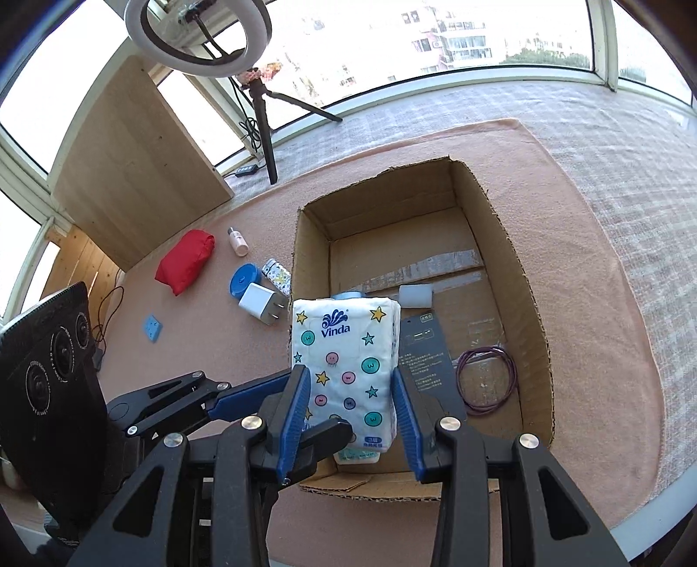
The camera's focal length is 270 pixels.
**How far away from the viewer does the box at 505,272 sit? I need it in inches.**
Maybe 6.9in.

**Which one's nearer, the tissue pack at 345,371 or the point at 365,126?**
The tissue pack at 345,371 is nearer the lens.

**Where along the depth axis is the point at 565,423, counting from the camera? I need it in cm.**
It's 14.3cm away.

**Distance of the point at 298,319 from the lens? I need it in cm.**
I'd estimate 13.2cm.

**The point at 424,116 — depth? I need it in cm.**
I'd say 36.1cm.

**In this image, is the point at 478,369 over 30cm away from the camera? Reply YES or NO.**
NO

